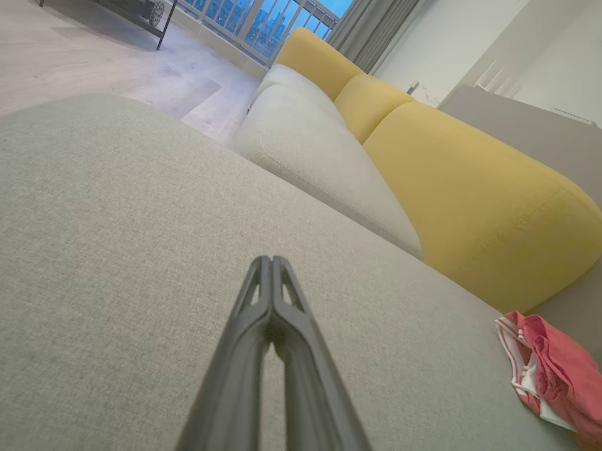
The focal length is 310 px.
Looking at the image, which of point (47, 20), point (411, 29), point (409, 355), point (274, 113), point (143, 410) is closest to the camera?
point (143, 410)

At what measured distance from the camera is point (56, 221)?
18.9 centimetres

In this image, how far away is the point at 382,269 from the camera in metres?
0.421

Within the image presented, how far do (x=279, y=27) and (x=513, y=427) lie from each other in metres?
3.291

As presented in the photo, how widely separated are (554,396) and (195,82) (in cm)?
188.1

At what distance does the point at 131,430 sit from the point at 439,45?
244.0 cm

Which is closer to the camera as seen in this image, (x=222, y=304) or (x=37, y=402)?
(x=37, y=402)

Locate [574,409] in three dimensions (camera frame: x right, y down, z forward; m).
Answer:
(0.327, 0.221, 0.385)

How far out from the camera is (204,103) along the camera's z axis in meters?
1.533

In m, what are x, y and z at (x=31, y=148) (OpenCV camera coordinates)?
(-0.222, -0.064, 0.223)

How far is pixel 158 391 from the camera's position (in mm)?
162

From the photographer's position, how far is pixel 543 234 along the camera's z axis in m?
0.718

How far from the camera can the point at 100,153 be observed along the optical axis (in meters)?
0.265

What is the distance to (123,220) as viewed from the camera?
0.223m

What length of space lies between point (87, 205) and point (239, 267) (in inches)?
5.05

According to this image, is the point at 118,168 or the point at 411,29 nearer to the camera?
the point at 118,168

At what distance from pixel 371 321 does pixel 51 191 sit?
11.98 inches

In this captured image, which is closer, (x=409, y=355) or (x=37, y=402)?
(x=37, y=402)

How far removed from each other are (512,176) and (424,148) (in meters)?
0.378

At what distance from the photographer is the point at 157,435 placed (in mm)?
150

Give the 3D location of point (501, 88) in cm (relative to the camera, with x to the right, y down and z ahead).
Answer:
(103.6, -71.2, 164.1)

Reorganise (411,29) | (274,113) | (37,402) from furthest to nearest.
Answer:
1. (411,29)
2. (274,113)
3. (37,402)

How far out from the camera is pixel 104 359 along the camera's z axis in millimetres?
155
